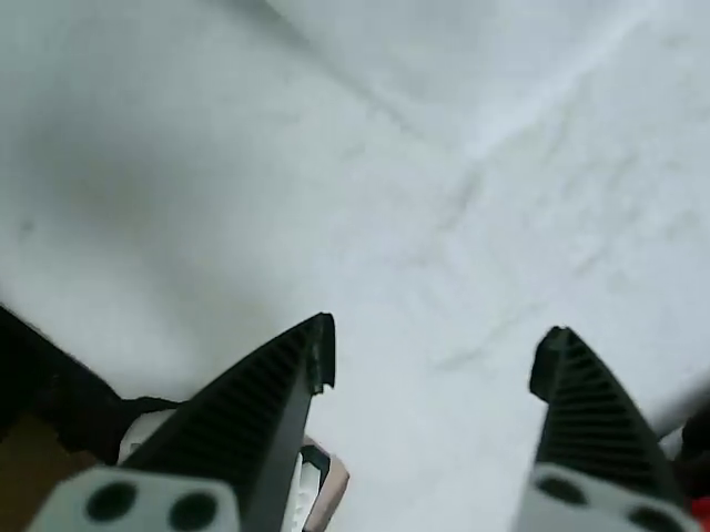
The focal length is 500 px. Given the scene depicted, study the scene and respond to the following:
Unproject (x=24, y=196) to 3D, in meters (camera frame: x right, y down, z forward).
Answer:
(-0.135, -0.028, 0.201)

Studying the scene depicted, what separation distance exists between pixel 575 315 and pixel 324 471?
0.15 m

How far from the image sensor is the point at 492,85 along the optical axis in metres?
0.18

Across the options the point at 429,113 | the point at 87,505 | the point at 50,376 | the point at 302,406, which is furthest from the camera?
the point at 50,376

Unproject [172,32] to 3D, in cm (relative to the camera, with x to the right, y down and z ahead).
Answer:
(-6.6, -8.2, 17.5)

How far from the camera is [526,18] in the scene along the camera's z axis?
0.566 feet

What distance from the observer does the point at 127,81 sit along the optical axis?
18.2 centimetres

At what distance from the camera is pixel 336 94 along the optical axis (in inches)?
7.22

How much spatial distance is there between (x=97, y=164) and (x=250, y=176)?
59mm

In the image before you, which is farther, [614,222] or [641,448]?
[614,222]

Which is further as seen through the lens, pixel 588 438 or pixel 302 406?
pixel 302 406

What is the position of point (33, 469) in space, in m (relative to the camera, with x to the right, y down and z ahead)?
(-0.151, 0.093, 0.229)

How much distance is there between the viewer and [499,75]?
18.0cm

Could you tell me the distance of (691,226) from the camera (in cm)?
20.4

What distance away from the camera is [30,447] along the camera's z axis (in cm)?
23.0

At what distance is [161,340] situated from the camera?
0.23 metres

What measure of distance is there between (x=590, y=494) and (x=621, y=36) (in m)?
0.16

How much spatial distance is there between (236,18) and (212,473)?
15.2 cm

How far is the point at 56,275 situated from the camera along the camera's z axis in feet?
0.71

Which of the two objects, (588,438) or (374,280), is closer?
(588,438)

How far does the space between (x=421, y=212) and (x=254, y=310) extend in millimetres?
85

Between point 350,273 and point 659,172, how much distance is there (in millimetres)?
128

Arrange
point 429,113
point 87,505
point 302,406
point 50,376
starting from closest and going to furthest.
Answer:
point 87,505 → point 302,406 → point 429,113 → point 50,376
